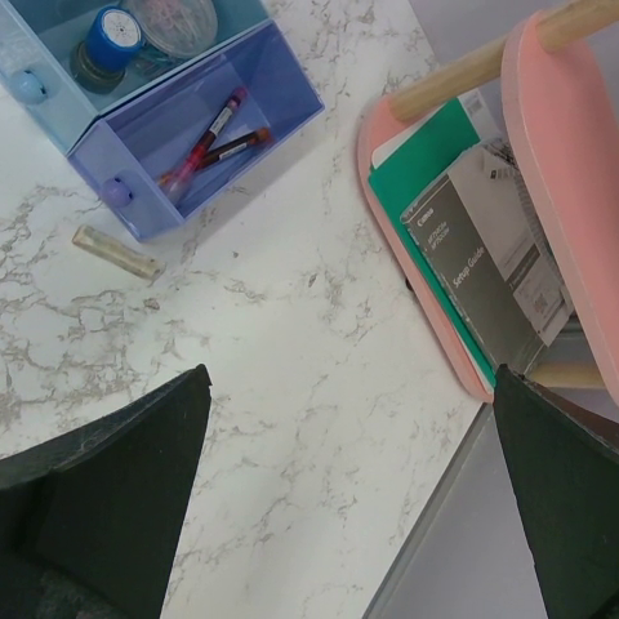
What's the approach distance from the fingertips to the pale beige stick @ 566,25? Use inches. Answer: approx. 12.9 inches
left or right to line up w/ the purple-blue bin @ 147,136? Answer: left
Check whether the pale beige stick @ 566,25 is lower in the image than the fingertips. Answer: no
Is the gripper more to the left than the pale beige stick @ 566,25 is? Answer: yes
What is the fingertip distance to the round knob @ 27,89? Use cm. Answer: approx. 28.5 centimeters
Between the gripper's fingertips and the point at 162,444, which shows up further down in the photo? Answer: the point at 162,444
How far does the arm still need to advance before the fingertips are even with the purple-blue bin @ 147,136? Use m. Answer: approx. 0.264 meters
